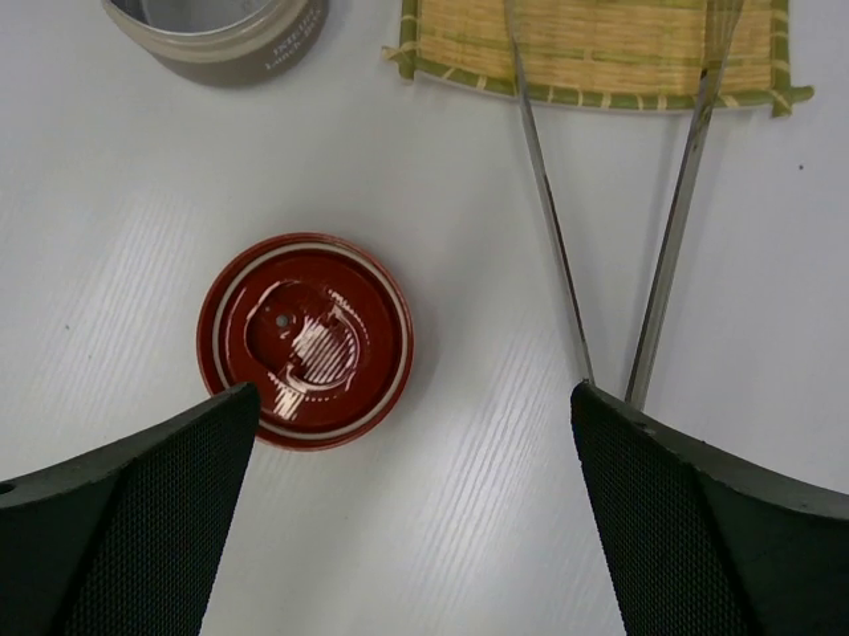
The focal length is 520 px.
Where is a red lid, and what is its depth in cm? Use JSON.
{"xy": [305, 318], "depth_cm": 29.0}
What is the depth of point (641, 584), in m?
0.103
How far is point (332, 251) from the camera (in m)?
0.284
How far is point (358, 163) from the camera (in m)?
0.294
